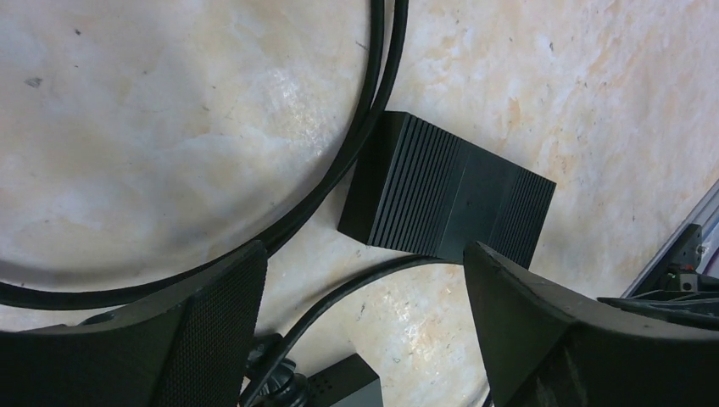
the ribbed black box at (x=440, y=195) - width (centimetres)	6.4
the ribbed black box at (x=440, y=195) distance to camera (centimetres)	19.4
